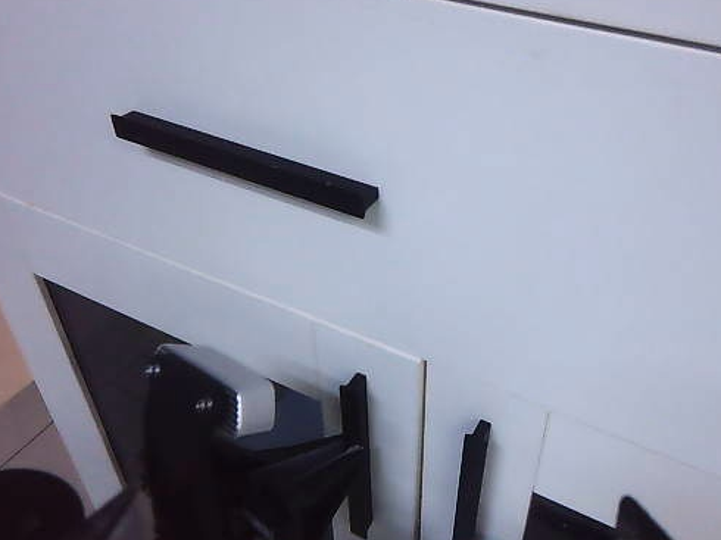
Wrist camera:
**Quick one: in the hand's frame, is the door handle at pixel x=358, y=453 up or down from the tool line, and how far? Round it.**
Down 23 cm

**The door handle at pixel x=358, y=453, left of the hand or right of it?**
Left

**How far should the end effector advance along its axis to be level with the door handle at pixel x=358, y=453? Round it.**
21 cm

